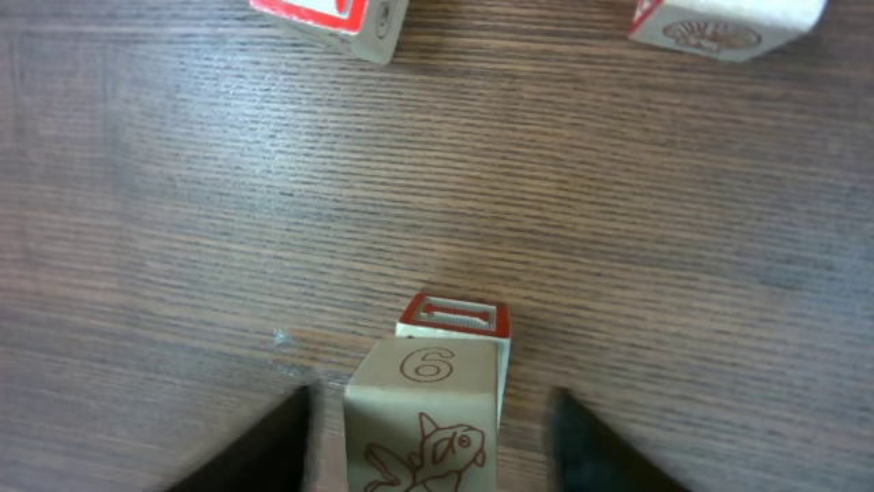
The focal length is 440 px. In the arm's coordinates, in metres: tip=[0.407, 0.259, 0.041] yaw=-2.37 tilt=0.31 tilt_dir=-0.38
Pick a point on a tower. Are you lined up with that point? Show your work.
Tower: pixel (425, 401)
Spot straight below the gripper: (432, 407)
Error right in the picture: about 0.000 m
Error up in the picture: about 0.006 m
Picture right, in the arm's axes = (cos(yaw), sin(yaw)) = (cos(-2.37), sin(-2.37)) = (-0.717, -0.697)
Picture up, in the arm's axes = (-sin(yaw), cos(yaw)) = (0.697, -0.717)
Move = error right * picture right + error up * picture up = 0.000 * (-0.717, -0.697) + 0.006 * (0.697, -0.717) = (0.004, -0.004) m
New position = tip + move = (0.407, 0.259) + (0.004, -0.004) = (0.411, 0.255) m
Distance to move = sqrt(0.004^2 + (-0.004)^2) = 0.006 m
Lined up (within 0.02 m)? 0.006 < 0.02, so yes
